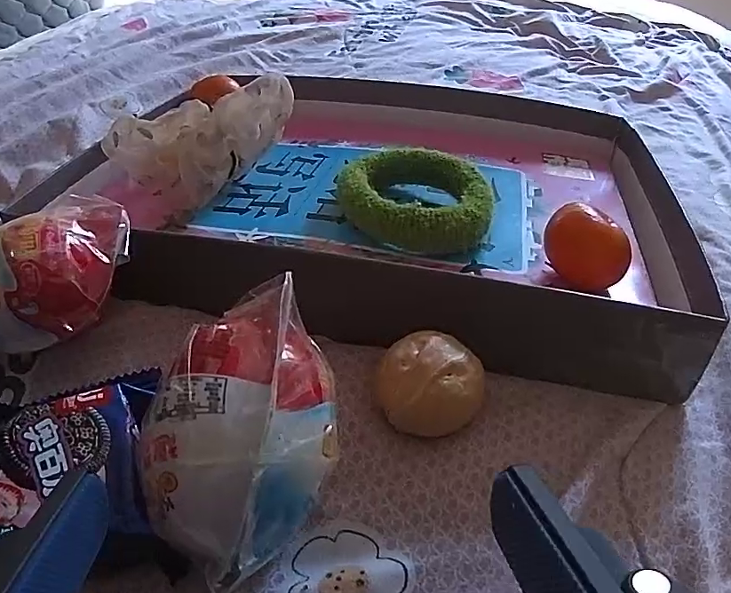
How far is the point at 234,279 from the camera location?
19.4cm

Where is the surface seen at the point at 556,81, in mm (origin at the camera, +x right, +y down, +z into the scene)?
(193, -213, 490)

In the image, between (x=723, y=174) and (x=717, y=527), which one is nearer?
(x=717, y=527)

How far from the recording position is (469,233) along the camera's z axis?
0.229 metres

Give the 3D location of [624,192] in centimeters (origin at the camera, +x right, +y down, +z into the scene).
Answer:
(15.5, -6.3, 29.5)

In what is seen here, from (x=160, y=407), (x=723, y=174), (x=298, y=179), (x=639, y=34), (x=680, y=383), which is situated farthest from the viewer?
(x=639, y=34)

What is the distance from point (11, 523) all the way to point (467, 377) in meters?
0.136

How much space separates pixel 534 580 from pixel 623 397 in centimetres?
11.3

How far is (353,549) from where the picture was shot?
0.139 meters

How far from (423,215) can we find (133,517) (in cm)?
15.9

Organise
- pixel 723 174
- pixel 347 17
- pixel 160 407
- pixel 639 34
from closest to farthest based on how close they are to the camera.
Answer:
1. pixel 160 407
2. pixel 723 174
3. pixel 347 17
4. pixel 639 34

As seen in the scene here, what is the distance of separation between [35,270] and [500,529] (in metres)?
0.158

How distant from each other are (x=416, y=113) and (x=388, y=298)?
22.4cm

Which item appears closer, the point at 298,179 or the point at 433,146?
the point at 298,179

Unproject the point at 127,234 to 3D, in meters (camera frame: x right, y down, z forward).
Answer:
(-0.087, -0.024, 0.186)

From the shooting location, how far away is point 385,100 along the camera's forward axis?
1.204 ft

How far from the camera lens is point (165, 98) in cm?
41.8

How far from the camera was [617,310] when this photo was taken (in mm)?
163

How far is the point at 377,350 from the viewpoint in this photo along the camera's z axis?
0.631 ft

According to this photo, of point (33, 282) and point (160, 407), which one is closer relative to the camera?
point (160, 407)

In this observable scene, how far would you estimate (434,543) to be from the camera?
0.140 metres

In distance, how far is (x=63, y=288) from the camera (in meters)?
0.162

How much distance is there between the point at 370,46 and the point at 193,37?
0.642ft
